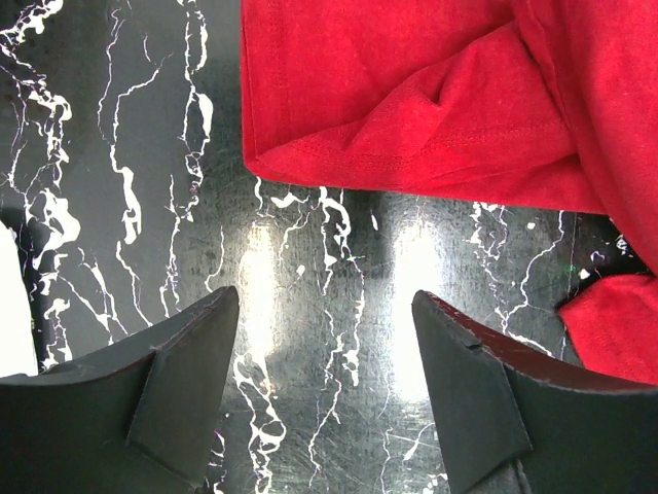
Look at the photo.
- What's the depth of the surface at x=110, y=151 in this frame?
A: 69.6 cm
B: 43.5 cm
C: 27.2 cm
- C
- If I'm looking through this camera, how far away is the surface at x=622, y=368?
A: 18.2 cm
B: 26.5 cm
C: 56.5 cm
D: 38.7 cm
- B
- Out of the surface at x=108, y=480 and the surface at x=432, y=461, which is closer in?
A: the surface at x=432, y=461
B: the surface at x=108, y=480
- B
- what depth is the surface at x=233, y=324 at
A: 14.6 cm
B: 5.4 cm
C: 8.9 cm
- A
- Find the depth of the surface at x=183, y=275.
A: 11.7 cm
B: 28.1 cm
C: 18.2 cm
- B
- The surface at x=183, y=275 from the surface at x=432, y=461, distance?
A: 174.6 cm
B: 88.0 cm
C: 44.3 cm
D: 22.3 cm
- D
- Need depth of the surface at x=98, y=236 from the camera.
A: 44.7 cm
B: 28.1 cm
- B
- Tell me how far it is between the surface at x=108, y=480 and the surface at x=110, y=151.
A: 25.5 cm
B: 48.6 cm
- A
